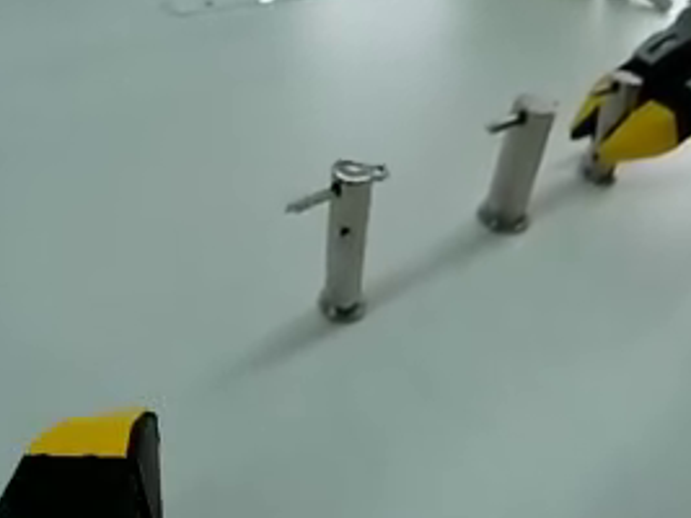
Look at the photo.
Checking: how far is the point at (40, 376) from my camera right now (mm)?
177 millimeters.
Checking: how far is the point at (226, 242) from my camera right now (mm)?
240 millimeters.
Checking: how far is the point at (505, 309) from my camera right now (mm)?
219 millimeters.
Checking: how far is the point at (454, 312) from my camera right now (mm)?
217 millimeters.
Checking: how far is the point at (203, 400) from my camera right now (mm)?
179 millimeters.
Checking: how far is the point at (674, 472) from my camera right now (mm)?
159 millimeters.
